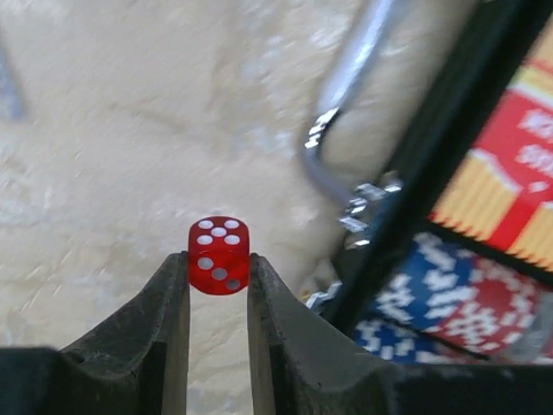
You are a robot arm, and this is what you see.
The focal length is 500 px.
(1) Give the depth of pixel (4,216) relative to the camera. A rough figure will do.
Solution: approx. 0.22 m
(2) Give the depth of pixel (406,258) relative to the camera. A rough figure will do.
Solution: approx. 0.20 m
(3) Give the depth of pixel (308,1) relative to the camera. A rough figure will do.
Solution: approx. 0.20 m
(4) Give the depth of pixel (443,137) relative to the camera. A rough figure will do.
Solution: approx. 0.19 m
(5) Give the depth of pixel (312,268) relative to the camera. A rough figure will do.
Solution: approx. 0.25 m
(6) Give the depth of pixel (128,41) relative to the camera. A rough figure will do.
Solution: approx. 0.20 m
